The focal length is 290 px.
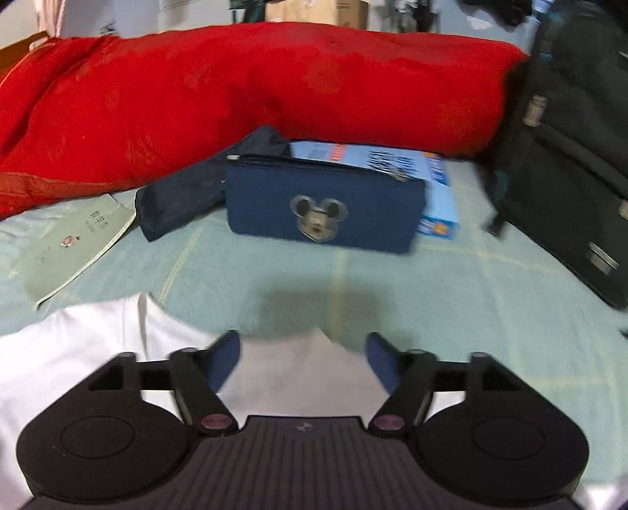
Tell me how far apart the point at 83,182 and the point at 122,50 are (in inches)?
14.82

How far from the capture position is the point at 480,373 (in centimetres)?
7.3

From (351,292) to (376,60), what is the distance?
0.340m

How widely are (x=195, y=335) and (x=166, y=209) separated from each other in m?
0.161

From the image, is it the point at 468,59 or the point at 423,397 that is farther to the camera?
the point at 468,59

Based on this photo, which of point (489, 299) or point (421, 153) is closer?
point (489, 299)

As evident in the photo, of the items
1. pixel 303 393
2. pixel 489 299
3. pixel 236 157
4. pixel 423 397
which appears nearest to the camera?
pixel 423 397

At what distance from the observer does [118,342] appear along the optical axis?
20.2cm

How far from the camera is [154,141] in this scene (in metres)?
0.354

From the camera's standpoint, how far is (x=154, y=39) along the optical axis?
44.8 cm

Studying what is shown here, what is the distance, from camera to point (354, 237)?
27.8 cm

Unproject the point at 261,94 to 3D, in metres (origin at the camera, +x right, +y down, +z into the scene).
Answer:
(-0.057, -0.234, 0.339)

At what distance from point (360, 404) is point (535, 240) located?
0.318m

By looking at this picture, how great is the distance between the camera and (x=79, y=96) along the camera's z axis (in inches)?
14.46

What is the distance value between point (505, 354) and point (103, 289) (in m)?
0.388

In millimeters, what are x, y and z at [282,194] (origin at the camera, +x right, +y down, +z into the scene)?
(-20, -71, 266)

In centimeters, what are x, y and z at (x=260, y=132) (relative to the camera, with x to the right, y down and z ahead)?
(-5.7, -18.1, 35.2)

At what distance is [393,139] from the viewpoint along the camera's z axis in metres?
0.366

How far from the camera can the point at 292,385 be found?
18.5cm

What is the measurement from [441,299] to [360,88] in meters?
0.286

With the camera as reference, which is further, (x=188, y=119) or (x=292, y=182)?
(x=188, y=119)

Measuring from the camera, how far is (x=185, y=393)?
67mm

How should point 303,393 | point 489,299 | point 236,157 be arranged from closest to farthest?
1. point 303,393
2. point 489,299
3. point 236,157
